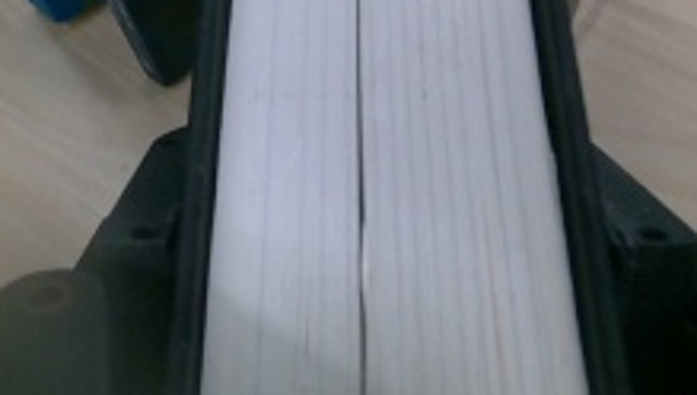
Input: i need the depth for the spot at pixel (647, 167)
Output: 29.3 cm
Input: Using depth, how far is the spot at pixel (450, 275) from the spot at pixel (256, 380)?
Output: 2.1 cm
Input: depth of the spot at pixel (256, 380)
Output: 6.6 cm
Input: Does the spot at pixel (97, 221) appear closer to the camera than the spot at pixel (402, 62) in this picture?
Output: nope
